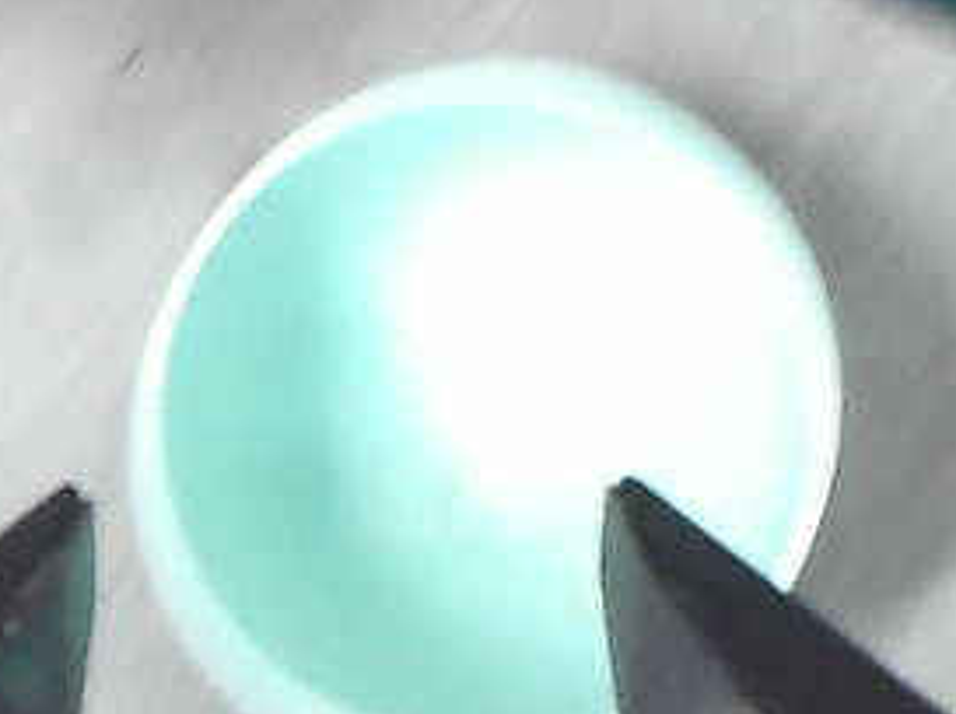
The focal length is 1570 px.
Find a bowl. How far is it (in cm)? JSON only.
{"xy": [502, 292], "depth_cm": 32.7}
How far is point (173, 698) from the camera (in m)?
0.32
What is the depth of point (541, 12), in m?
0.35
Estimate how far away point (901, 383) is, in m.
0.29
